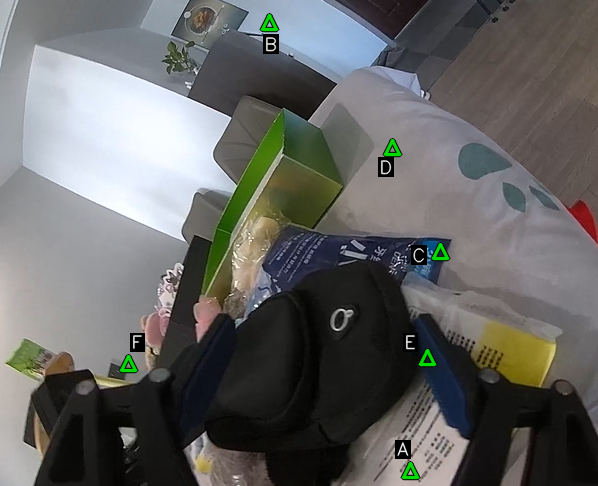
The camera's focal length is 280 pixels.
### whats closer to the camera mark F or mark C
mark C

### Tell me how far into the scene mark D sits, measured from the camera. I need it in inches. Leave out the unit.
9.0

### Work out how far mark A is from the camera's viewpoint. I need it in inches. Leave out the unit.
3.3

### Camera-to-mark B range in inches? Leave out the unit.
78.2

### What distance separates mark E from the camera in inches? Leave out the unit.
3.5

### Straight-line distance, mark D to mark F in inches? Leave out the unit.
54.4

